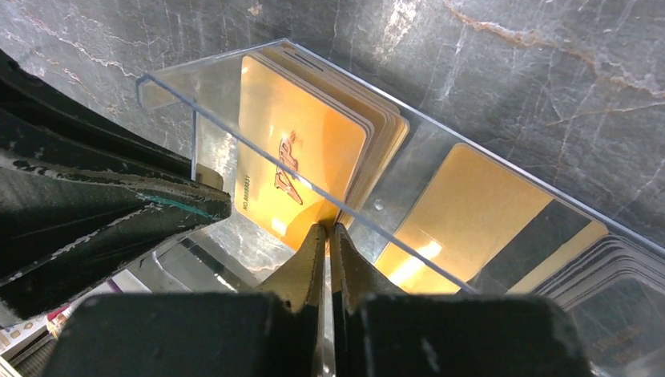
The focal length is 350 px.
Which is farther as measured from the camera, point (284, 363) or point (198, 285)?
point (198, 285)

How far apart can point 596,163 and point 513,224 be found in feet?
0.10

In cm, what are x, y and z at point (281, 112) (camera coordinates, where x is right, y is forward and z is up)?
(-1.9, 13.1, 2.9)

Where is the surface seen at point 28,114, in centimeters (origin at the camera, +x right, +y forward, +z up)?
(-8.8, 10.0, 2.2)

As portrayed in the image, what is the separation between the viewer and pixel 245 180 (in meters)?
0.16

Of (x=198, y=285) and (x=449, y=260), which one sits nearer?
(x=449, y=260)

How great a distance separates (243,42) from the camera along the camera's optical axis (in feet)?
0.48

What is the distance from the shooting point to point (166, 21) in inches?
6.39

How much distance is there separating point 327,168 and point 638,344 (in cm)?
12.8

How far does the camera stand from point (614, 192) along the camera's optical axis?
10.6 centimetres

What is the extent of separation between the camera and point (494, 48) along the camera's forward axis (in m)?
0.10

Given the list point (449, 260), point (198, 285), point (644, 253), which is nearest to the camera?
point (644, 253)

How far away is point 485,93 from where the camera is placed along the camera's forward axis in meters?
0.11

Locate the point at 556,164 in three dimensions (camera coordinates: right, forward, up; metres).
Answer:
(0.072, 0.111, 0.008)

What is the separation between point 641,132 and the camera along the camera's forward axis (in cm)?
9.6

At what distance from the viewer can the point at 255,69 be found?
13.1 centimetres

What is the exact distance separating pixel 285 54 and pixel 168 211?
76mm

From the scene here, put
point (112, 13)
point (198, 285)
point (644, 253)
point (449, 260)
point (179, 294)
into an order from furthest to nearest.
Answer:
point (198, 285) > point (112, 13) > point (449, 260) > point (644, 253) > point (179, 294)

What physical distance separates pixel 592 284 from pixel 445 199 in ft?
0.19

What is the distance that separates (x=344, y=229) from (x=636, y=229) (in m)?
0.10

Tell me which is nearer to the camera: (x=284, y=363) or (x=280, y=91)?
(x=284, y=363)

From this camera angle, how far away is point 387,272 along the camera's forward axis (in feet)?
0.54
